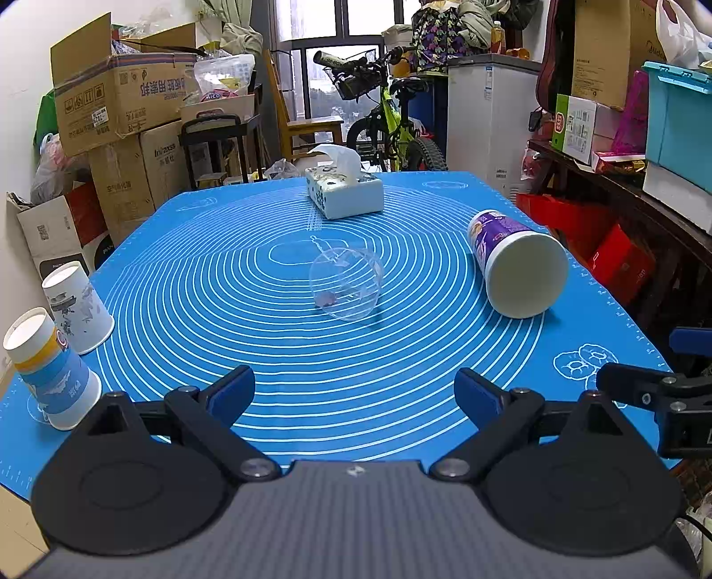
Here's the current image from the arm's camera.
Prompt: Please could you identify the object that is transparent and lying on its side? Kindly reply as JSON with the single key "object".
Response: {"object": "clear plastic cup"}

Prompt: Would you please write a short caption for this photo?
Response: Household items on a blue-covered table in a cluttered room

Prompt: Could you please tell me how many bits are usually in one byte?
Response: Eight bits

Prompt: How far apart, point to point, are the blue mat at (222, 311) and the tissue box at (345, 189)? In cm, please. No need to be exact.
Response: 25 centimeters

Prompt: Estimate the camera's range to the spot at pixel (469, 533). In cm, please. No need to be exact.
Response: 4 centimeters

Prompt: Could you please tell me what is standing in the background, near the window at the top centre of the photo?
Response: A bicycle

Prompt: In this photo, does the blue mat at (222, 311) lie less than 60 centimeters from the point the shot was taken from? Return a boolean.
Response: true

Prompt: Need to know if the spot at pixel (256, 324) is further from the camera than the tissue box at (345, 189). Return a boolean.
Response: false

